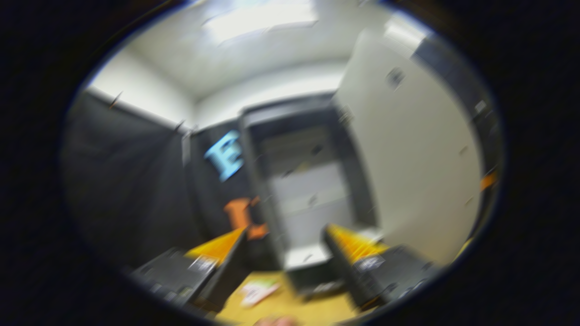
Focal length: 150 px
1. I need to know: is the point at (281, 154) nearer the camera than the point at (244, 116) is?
No.
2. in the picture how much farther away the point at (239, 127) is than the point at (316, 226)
About 67.4 centimeters further away.
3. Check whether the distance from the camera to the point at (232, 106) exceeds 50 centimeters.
Yes.
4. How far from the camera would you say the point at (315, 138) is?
It's about 32.4 centimeters away.
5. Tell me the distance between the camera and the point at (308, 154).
About 31.5 centimeters from the camera.
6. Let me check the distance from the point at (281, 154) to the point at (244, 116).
13.8 centimeters or so.
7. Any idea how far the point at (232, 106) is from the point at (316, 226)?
It comes to 115.1 centimeters.
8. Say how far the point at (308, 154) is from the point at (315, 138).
approx 4.7 centimeters
